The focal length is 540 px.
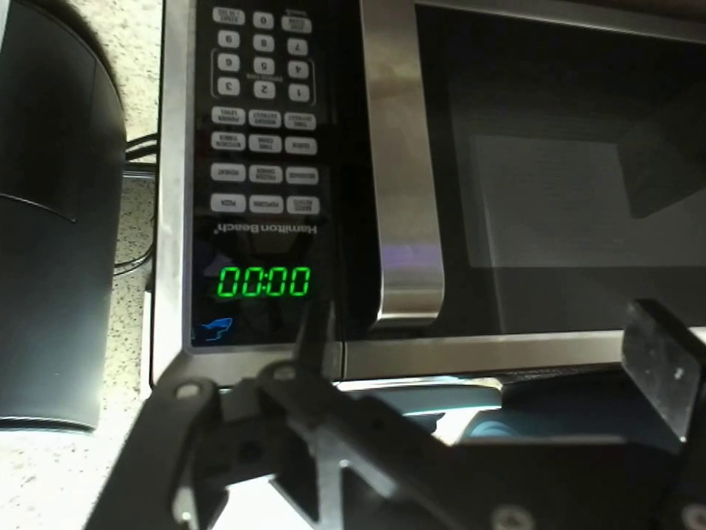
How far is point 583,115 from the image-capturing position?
35.0 cm

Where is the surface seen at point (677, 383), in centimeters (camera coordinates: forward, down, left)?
(12.8, 2.9, -7.9)

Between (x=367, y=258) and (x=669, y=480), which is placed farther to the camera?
(x=367, y=258)

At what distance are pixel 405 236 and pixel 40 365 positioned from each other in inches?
9.73

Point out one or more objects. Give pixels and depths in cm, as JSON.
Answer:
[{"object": "button panel", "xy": [263, 148], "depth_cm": 28.8}]

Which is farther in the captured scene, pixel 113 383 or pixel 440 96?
pixel 113 383

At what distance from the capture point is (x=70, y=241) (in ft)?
1.226

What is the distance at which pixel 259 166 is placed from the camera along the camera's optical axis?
11.19 inches

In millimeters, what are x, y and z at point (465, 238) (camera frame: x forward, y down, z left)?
(299, -15, -63)

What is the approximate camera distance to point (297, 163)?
290mm

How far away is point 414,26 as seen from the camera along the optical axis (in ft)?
0.954

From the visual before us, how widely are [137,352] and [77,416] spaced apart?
224mm

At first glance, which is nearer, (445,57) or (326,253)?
(326,253)

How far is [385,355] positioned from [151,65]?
0.349m

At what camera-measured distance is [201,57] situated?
0.295 m

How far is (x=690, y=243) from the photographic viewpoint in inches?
13.44

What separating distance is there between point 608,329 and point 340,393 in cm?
25.3

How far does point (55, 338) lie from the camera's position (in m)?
0.357
